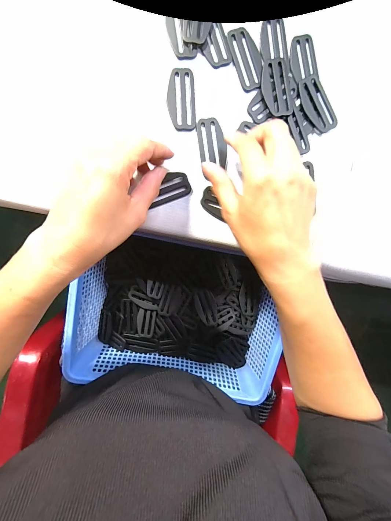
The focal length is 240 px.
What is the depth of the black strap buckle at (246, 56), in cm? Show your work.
Edge pixels: (236, 29), (257, 89)
Real size ≈ 6.6 cm
Size in pixels = √((257 - 236)² + (89 - 29)²) = 64 px
Depth = focal length × real size / size in pixels = 240 × 6.6 / 64 = 24.8 cm
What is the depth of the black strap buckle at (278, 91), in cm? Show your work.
Edge pixels: (271, 59), (280, 116)
Real size ≈ 6.0 cm
Size in pixels = √((280 - 271)² + (116 - 59)²) = 58 px
Depth = focal length × real size / size in pixels = 240 × 6.0 / 58 = 24.8 cm
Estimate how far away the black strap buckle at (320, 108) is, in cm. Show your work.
Edge pixels: (304, 79), (328, 131)
Real size ≈ 6.2 cm
Size in pixels = √((328 - 304)² + (131 - 79)²) = 57 px
Depth = focal length × real size / size in pixels = 240 × 6.2 / 57 = 26.1 cm
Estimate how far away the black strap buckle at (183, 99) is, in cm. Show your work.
Edge pixels: (179, 68), (182, 131)
Real size ≈ 6.4 cm
Size in pixels = √((182 - 179)² + (131 - 68)²) = 63 px
Depth = focal length × real size / size in pixels = 240 × 6.4 / 63 = 24.4 cm
